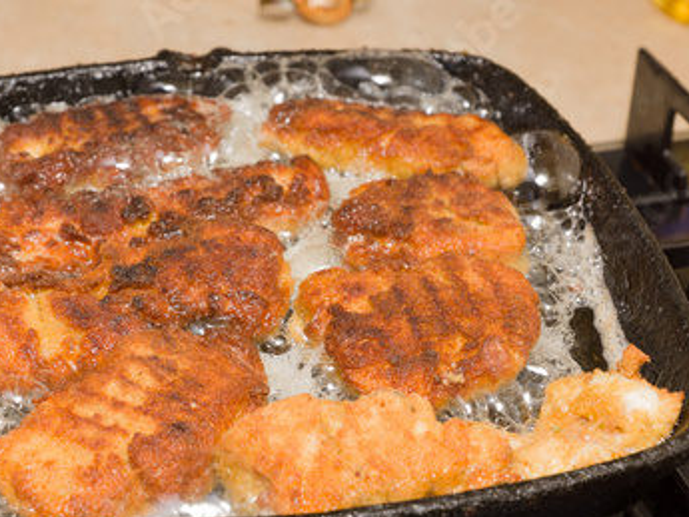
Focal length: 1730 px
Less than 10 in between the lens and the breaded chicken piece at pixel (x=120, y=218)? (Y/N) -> N.
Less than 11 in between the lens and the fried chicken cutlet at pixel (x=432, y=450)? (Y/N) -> N.
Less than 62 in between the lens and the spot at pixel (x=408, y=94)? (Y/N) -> Y.
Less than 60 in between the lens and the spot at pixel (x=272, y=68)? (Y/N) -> Y.
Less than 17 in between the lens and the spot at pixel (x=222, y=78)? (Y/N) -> N.
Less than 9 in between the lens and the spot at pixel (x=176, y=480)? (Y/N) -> N.
